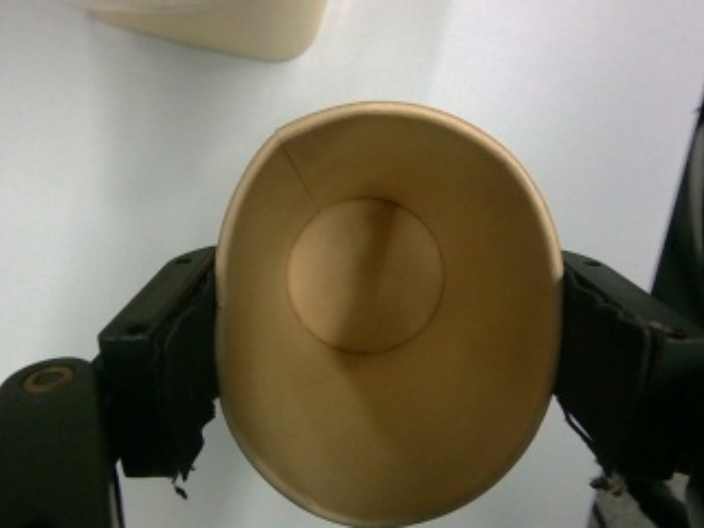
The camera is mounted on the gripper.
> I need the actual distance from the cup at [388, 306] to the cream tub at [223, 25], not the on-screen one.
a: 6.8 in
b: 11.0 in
a
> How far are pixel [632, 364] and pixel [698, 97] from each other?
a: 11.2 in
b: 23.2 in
a
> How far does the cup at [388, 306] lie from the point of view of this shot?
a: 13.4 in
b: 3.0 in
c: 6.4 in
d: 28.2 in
c
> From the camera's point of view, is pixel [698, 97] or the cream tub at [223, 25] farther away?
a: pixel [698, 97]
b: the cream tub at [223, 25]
a
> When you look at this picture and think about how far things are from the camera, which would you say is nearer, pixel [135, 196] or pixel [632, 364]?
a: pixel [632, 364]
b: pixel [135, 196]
a
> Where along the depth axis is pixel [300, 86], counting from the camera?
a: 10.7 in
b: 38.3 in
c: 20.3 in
a
